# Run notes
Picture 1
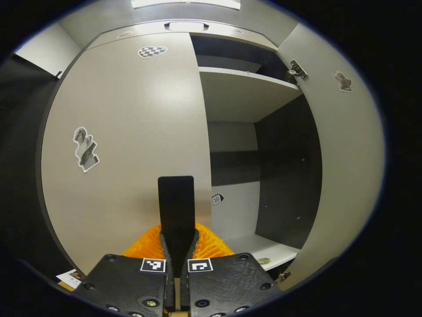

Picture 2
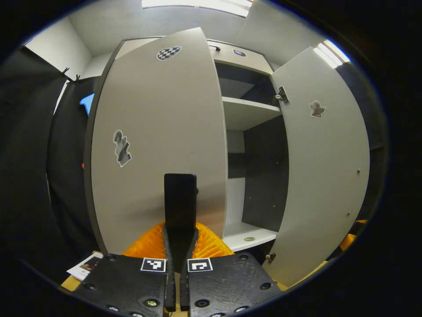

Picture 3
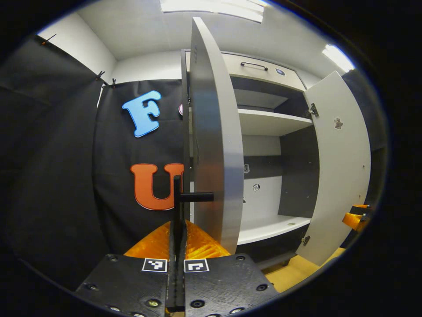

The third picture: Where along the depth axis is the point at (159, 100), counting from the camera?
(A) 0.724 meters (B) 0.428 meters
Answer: (A) 0.724 meters
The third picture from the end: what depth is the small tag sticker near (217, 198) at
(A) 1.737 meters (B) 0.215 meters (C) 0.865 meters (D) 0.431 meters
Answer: (D) 0.431 meters
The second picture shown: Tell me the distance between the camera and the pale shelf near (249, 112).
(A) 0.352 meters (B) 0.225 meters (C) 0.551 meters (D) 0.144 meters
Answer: (A) 0.352 meters
